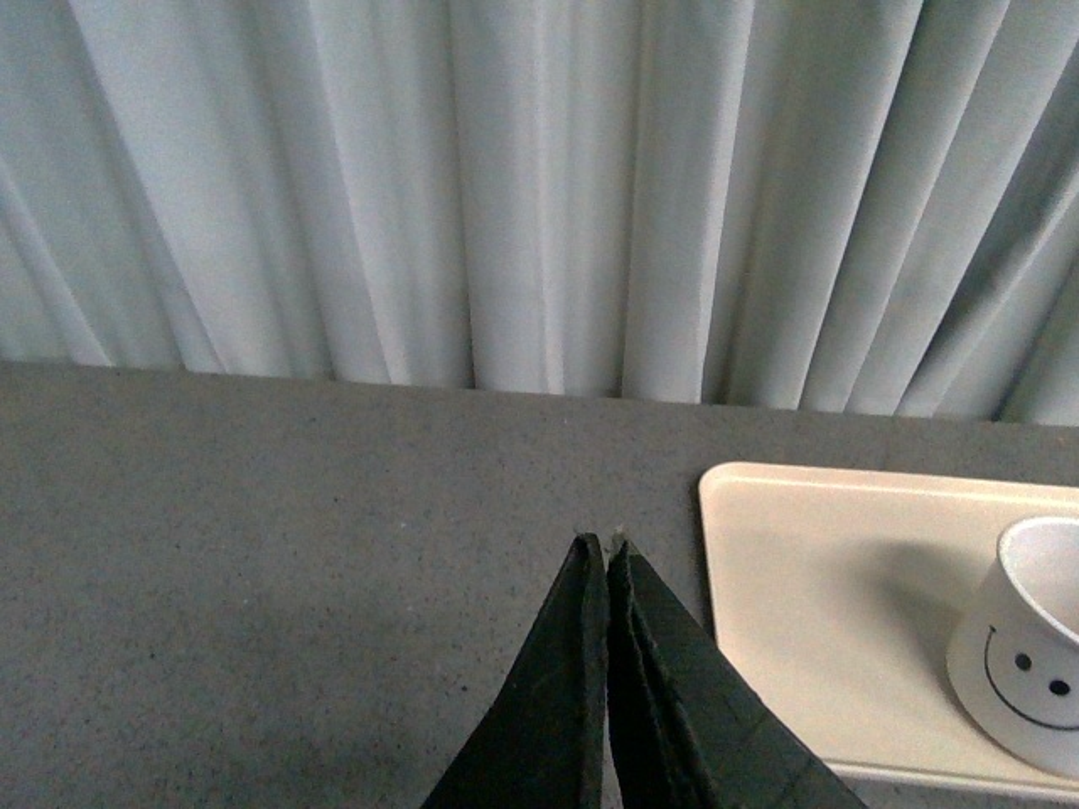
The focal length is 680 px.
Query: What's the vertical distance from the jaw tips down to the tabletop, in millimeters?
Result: 232
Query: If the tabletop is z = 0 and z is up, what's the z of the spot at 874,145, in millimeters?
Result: 229
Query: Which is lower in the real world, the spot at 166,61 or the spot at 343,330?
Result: spot at 343,330
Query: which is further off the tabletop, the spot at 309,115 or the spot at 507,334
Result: spot at 309,115
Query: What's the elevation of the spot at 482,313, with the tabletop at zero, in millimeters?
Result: 81
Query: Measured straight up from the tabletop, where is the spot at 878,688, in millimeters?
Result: 0
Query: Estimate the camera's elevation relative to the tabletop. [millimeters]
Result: 303
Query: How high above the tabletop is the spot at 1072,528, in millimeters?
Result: 89
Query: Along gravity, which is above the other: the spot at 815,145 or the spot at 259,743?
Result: spot at 815,145
